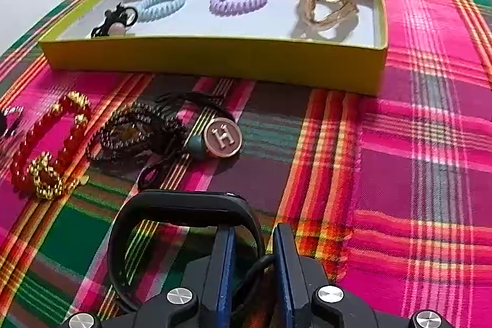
[INFO] width of the round brown pendant at pixel column 222, row 136 in scene: 0.8 inches
[INFO] range to the shallow yellow-green box at pixel column 268, row 44: 6.9 inches
